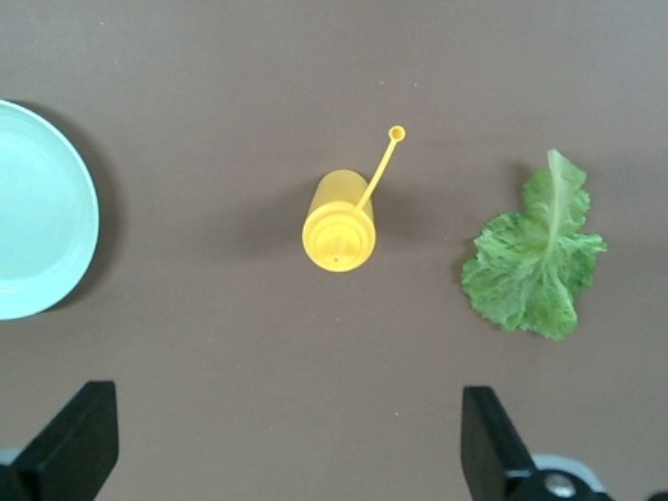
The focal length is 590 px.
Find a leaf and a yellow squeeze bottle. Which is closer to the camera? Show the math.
Leaf: at (527, 274), depth ≈ 50.9 cm
Yellow squeeze bottle: at (337, 231), depth ≈ 36.9 cm
Depths: 36.9 < 50.9
Closer: yellow squeeze bottle
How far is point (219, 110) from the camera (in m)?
0.509
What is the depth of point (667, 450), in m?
0.557
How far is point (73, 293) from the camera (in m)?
0.545
